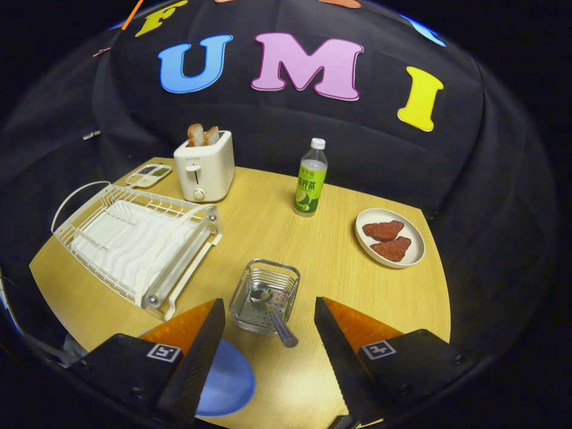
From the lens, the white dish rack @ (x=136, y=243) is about 35.2 cm away.
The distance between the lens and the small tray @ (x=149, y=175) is 57.8 cm.
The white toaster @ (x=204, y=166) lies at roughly 42.7 cm from the camera.
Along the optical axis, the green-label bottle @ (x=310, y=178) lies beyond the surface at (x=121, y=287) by 17.5 cm.
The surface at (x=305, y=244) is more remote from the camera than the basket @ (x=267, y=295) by 12.4 cm.
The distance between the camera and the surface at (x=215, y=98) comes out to 57.3 cm.
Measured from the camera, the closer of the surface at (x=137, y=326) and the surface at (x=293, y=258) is the surface at (x=137, y=326).
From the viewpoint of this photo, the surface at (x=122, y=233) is 36.9 cm away.
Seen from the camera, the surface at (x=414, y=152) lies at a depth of 60.2 cm.
